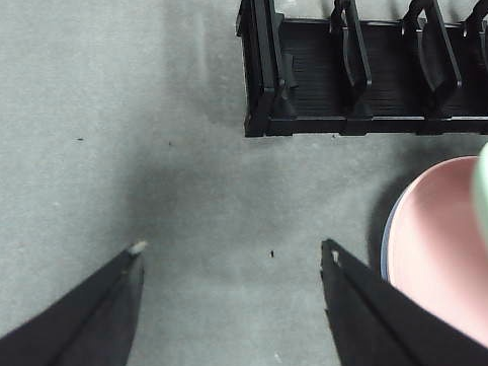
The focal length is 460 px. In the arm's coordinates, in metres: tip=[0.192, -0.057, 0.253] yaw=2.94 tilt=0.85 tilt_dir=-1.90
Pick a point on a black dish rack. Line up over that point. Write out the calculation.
Black dish rack: pixel (389, 74)
Spot straight below the gripper: (191, 339)
Gap right in the picture: about 0.174 m
Gap up in the picture: about 0.227 m
Picture right, in the arm's axes = (cos(yaw), sin(yaw)) = (cos(2.94), sin(2.94)) = (-0.980, 0.200)
Picture up, in the arm's axes = (-sin(yaw), cos(yaw)) = (-0.200, -0.980)
Move = gap right * picture right + gap up * picture up = 0.174 * (-0.980, 0.200) + 0.227 * (-0.200, -0.980) = (-0.216, -0.188) m
Goal = tip + move = (0.192, -0.057) + (-0.216, -0.188) = (-0.024, -0.245) m
Length of the move = sqrt((-0.216)^2 + (-0.188)^2) = 0.286 m
Lined up to begin with (within 0.02 m)? 0.286 >= 0.02, so no
